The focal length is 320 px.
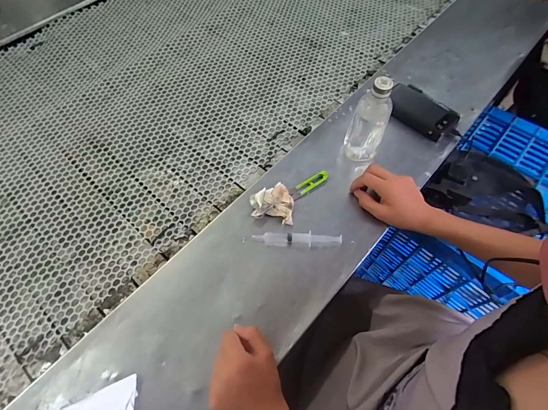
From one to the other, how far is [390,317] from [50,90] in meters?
0.947

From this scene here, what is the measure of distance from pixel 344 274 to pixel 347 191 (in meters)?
0.164

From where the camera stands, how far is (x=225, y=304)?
1.639 ft

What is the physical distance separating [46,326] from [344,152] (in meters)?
0.607

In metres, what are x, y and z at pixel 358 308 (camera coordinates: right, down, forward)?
(0.155, 0.191, 0.583)

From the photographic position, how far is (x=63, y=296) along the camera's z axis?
1.769 ft

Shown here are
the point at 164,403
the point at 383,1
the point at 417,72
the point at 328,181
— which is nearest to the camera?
the point at 164,403

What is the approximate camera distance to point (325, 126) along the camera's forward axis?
670mm

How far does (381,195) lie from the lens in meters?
0.544

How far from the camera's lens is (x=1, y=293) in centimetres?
54.7

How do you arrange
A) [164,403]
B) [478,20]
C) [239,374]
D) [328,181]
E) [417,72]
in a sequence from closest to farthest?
[239,374]
[164,403]
[328,181]
[417,72]
[478,20]

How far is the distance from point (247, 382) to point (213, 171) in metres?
0.407

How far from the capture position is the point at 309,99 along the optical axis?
2.468ft

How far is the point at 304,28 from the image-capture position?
886mm

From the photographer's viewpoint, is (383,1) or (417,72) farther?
(383,1)

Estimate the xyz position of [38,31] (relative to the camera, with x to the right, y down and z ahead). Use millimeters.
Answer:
(-673, -497, 905)

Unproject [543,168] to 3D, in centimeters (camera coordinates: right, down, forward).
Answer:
(61.3, -8.4, 72.1)

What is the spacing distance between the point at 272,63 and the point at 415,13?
1.446ft

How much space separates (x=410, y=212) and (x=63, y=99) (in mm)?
840

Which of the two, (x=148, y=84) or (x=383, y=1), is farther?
(x=383, y=1)

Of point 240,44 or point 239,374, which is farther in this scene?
point 240,44

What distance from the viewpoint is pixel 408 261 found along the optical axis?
80.8 cm

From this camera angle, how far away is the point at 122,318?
0.487m
